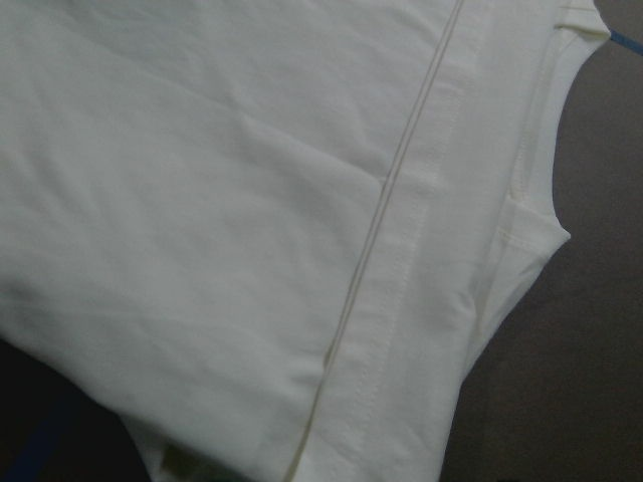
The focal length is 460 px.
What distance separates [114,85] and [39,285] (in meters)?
0.106

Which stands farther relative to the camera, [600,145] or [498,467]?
[600,145]

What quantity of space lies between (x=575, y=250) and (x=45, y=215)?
9.98 inches

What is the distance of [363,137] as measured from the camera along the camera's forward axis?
24.4cm

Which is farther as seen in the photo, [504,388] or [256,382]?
[504,388]

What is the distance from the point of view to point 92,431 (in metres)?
0.173

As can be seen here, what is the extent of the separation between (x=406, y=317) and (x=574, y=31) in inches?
9.45

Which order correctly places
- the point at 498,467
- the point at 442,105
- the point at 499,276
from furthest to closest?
the point at 442,105, the point at 499,276, the point at 498,467

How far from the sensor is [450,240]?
23.1cm

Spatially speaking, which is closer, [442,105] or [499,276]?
[499,276]

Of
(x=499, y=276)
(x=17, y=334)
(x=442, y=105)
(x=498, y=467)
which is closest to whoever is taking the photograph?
(x=17, y=334)

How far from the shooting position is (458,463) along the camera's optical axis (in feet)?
0.637

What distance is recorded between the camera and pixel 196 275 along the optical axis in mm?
197

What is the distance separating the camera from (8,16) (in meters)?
0.226

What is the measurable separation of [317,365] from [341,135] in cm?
11.7

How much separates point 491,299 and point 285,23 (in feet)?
0.610

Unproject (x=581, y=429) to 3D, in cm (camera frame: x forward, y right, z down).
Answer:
(21.0, 11.7, 8.6)

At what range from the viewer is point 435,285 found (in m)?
0.219

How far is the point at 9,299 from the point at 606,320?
26.6 centimetres

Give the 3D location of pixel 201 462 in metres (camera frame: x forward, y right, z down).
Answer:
(0.170, -0.044, 0.082)

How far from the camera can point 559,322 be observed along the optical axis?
0.750 feet

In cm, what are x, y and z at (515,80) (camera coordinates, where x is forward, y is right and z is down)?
(28.1, 11.7, -9.6)

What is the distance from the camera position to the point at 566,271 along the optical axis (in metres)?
0.241
